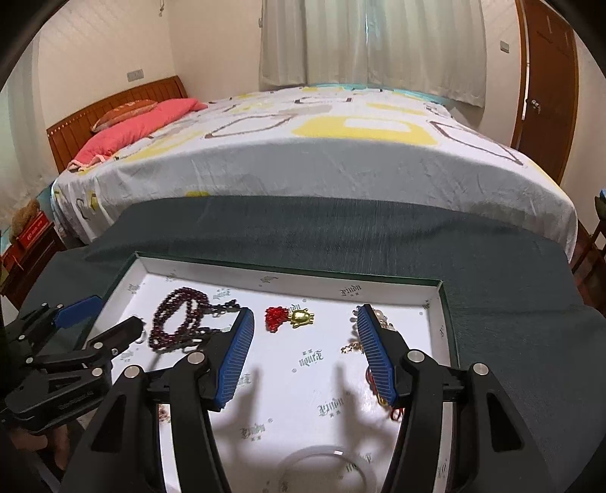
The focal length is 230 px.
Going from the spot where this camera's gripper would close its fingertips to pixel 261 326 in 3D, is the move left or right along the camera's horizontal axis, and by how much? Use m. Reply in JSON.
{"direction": "left", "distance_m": 0.039}

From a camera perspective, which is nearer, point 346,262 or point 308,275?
point 308,275

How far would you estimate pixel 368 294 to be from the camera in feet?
0.63

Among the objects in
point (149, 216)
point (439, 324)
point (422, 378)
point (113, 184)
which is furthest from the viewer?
point (113, 184)

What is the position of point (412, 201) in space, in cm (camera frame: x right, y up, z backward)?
(16.8, 8.3, -33.3)

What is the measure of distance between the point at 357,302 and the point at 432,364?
0.13m

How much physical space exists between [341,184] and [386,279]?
218 mm

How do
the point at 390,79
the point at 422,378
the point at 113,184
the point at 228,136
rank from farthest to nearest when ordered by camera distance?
1. the point at 390,79
2. the point at 113,184
3. the point at 228,136
4. the point at 422,378

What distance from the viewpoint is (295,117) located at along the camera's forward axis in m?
0.51

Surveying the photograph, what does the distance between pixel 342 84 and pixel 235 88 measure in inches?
34.49

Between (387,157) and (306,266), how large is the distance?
210 millimetres

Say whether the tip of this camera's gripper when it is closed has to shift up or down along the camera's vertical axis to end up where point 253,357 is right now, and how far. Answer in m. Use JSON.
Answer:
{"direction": "down", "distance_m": 0.046}

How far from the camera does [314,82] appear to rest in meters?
1.30

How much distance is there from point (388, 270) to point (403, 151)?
192 mm

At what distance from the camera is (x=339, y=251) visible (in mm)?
268

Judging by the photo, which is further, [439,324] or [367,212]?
[367,212]

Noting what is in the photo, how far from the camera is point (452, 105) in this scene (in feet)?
3.84

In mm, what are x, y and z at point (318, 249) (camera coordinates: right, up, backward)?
(14, 6, -274)

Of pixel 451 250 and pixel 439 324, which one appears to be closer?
pixel 439 324

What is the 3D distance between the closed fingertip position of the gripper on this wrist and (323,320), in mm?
66

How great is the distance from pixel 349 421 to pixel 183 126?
104.1 cm

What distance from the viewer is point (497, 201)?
0.935ft

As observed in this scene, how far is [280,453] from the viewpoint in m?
0.11

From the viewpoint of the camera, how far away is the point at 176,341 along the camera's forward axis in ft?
0.58

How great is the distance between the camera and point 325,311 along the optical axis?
197 millimetres

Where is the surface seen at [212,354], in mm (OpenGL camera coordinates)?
(-36, -39, -79)

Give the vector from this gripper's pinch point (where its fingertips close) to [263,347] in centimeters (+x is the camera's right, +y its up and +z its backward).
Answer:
(-3.6, -3.9, -4.7)
